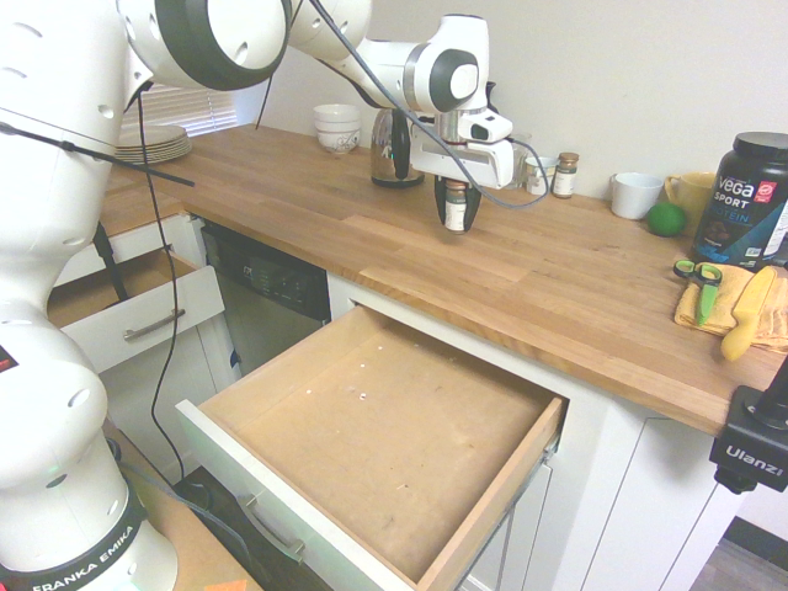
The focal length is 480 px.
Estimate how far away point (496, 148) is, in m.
0.763
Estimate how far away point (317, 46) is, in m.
0.505
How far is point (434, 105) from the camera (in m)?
0.686
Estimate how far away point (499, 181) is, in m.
0.792
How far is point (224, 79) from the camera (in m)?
0.369
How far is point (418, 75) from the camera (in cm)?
67.1
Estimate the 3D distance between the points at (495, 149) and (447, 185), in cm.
13.7
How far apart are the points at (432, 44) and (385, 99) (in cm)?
10.2
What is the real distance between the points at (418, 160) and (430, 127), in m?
0.063
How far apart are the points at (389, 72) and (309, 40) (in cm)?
22.4
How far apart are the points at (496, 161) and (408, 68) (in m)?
0.204
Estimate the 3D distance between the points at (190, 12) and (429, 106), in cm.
41.8
